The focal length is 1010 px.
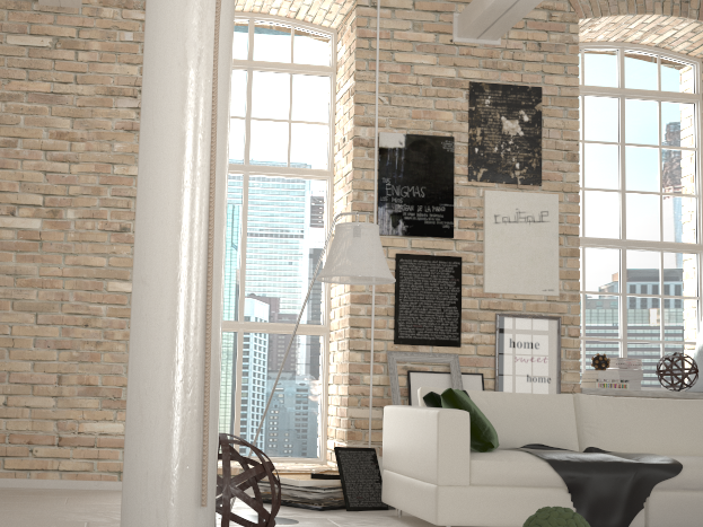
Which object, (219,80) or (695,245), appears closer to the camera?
(219,80)

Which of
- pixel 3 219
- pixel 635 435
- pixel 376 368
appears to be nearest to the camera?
pixel 635 435

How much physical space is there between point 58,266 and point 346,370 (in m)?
2.25

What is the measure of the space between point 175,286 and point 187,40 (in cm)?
63

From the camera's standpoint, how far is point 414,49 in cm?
785

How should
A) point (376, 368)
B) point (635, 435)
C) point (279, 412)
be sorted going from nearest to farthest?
point (635, 435) < point (376, 368) < point (279, 412)

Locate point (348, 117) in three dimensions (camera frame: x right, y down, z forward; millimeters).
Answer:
(-33, -1127, 7858)

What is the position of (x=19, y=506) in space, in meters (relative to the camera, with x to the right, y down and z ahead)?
(-1.95, 1.44, 5.75)

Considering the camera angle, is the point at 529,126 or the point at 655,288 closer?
the point at 529,126

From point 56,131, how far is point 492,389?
147 inches

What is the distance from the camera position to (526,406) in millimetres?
6333

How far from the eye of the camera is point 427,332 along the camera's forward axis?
24.9 ft

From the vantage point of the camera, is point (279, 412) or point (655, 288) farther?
point (655, 288)

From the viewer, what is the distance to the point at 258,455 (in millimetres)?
4253

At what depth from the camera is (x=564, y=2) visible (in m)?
8.20

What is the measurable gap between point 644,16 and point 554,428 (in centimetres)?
379

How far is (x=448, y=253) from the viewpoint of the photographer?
7.73m

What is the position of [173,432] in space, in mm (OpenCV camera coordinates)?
(-434, 414, 2421)

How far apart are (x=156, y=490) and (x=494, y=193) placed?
575cm

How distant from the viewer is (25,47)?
7.14 meters

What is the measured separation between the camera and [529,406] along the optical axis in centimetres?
634

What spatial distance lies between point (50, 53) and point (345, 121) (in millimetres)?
2319

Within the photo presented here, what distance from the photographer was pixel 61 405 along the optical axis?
6905 mm
